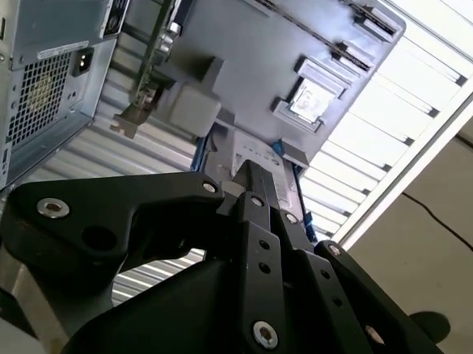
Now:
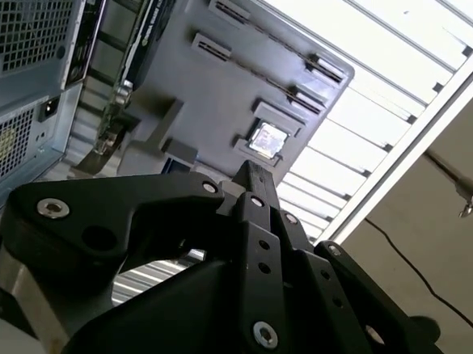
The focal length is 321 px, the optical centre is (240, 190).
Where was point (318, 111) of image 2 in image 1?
[367, 68]
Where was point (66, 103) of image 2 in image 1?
[98, 62]
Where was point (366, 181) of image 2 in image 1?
[408, 150]
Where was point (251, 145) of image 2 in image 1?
[293, 108]
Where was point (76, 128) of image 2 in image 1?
[106, 90]
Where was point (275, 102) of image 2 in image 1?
[319, 60]
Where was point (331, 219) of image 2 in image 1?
[369, 192]
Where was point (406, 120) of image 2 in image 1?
[455, 81]
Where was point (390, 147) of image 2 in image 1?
[436, 112]
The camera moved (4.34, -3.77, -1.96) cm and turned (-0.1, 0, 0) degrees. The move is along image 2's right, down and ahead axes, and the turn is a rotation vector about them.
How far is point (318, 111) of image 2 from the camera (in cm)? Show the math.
Match in image 1: (367, 68)
Lens distortion: small
Corrected for the turn = (367, 68) rotated by (0.1, 0, 0) degrees = (367, 67)
Disparity in x = 367 − 318 = 49 px
Pixels from centre = 367 − 240 = 127 px
Depth = (focal length × move right − pixels from centre × move ahead) / disparity = (321 × 4.34 − 127 × (-1.96)) / 49 = (1393.14 − (-248.92)) / 49 = 1642.06 / 49 = 33.5 cm
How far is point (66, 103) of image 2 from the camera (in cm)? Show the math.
Match in image 1: (98, 62)
Lens distortion: small
Corrected for the turn = (98, 62) rotated by (0.1, 0, 0) degrees = (98, 61)
Disparity in y = 61 − 103 = -42 px
Pixels from centre = 61 − 190 = -129 px
Depth = (focal length × move down − pixels from centre × move ahead) / disparity = (321 × (-3.77) − (-129) × (-1.96)) / (-42) = (-1210.17 − 252.84) / (-42) = -1463.01 / (-42) = 34.8 cm
